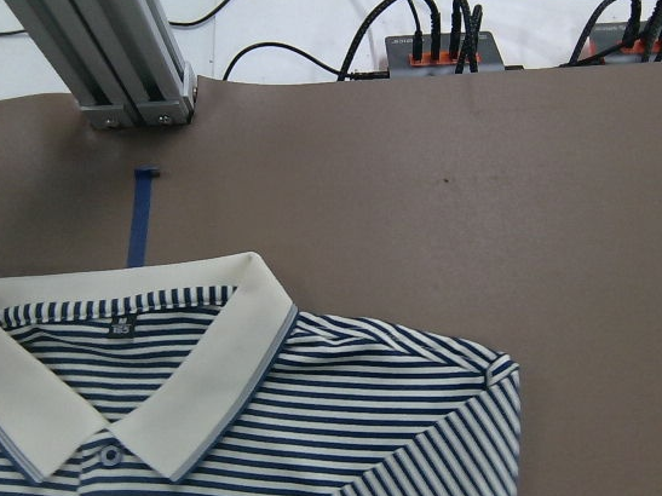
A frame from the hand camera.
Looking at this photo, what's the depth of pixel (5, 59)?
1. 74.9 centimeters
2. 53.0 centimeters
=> 2. 53.0 centimeters
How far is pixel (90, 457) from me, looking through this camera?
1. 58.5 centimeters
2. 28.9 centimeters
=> 2. 28.9 centimeters
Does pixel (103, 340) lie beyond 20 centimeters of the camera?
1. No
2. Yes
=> 2. Yes
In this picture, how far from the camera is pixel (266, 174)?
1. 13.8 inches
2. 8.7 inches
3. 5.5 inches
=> 1. 13.8 inches
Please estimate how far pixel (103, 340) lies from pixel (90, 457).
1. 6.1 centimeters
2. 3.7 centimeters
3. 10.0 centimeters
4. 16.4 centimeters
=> 1. 6.1 centimeters
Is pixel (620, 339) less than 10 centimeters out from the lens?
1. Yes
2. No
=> 2. No
